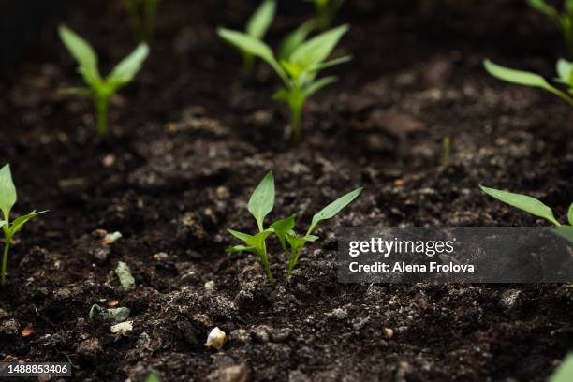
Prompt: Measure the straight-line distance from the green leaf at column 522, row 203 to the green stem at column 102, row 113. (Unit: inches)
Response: Approx. 9.3in.

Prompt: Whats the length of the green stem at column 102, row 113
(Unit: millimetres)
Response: Approx. 22mm.

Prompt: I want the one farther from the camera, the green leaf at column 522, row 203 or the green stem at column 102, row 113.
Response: The green stem.

